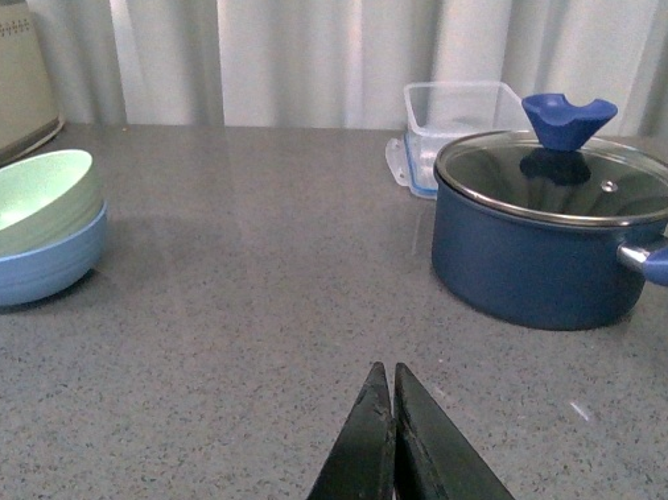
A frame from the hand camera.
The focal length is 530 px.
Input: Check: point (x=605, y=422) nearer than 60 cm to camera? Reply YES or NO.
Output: YES
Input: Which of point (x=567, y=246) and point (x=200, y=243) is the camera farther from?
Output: Point (x=200, y=243)
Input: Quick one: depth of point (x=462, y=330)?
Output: 35.2 cm
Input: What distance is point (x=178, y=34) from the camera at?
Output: 71.0 cm
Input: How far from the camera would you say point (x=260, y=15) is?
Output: 68.1 cm
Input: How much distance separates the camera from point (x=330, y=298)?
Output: 38.6 cm
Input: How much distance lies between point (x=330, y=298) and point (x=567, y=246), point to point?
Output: 16.4 cm
